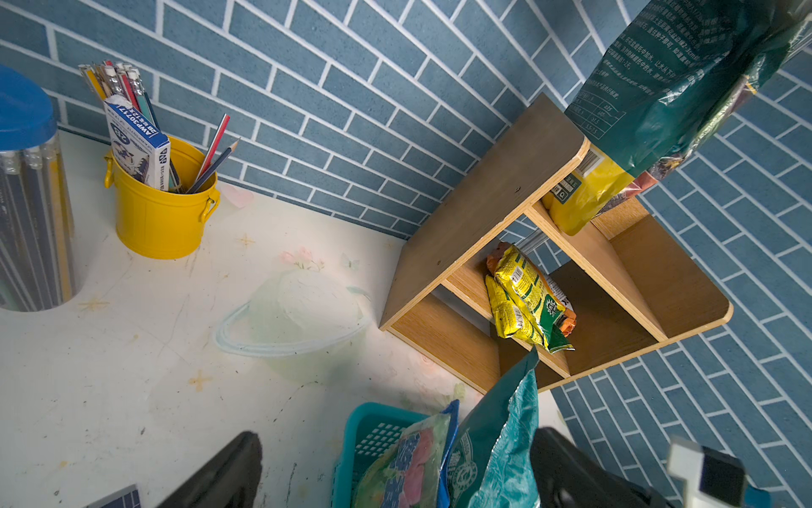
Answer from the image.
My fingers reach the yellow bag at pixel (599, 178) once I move 22.8 centimetres to the right, 3.0 centimetres up and 26.8 centimetres forward.
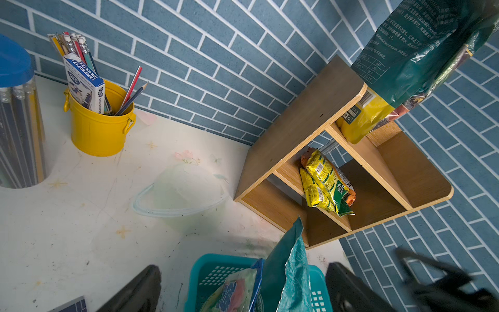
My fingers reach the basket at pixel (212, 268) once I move 5.6 centimetres to the left, 20.0 centimetres down and 13.7 centimetres forward.
